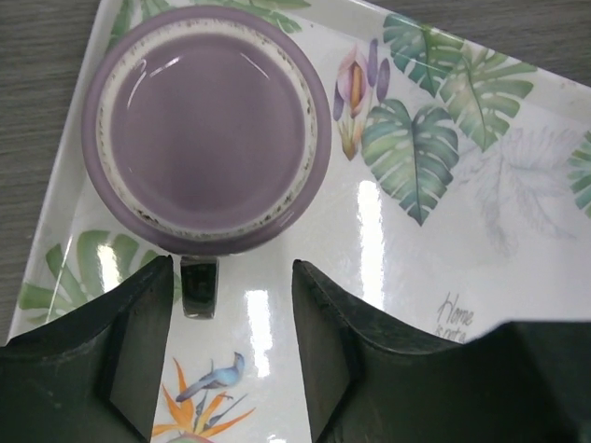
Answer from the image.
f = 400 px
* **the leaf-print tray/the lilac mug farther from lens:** leaf-print tray
